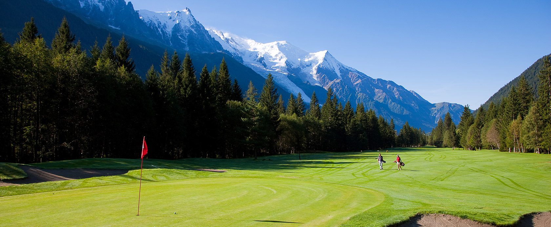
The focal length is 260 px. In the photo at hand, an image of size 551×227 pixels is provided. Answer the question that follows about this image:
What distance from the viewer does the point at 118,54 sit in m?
47.6

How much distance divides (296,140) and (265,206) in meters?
70.5

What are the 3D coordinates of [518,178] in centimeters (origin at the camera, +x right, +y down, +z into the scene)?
(2248, 599, 2400)

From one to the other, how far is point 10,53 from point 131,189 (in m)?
25.8

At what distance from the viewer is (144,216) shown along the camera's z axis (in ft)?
24.8

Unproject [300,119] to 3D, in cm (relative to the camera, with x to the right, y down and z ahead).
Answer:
(770, 181, 7950)

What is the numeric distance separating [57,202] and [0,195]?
394 cm

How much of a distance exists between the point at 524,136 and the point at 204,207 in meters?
80.2

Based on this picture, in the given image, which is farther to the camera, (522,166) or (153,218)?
(522,166)

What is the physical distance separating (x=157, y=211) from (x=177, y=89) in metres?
51.0

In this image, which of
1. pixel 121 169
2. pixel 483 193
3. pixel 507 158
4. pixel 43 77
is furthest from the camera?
pixel 507 158

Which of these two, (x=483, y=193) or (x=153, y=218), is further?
(x=483, y=193)

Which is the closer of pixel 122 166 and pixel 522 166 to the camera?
pixel 122 166

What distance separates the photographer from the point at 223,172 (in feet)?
88.5

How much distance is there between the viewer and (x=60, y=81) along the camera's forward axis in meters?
31.5

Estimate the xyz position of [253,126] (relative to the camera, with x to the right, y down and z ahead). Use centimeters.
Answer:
(-454, 276, 5312)

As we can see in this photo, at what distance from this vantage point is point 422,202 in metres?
11.8

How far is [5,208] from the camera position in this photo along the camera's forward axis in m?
8.18

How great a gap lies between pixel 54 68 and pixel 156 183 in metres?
24.4

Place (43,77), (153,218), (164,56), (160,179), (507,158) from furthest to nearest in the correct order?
(164,56) → (507,158) → (43,77) → (160,179) → (153,218)

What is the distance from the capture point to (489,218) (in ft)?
28.2

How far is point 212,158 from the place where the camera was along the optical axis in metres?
55.2

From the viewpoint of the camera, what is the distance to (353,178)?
23781 millimetres
